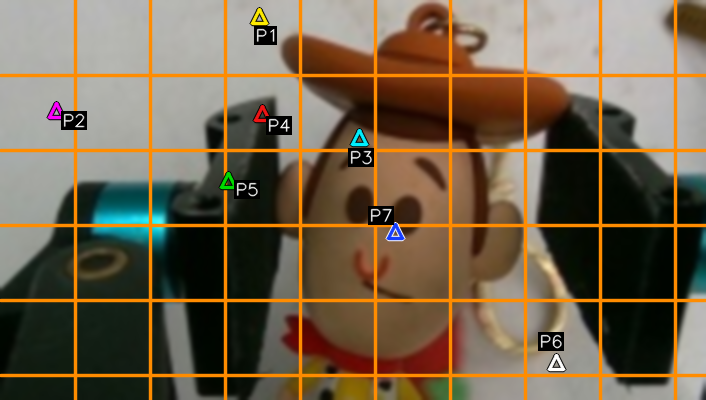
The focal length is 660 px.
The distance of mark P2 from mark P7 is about 0.095 metres.
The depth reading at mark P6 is 0.133 metres.
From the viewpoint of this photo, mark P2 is 0.144 metres away.
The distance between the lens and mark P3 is 0.091 metres.
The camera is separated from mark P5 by 0.081 metres.
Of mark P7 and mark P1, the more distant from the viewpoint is mark P1.
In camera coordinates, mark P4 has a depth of 0.100 metres.
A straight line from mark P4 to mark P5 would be 0.022 metres long.
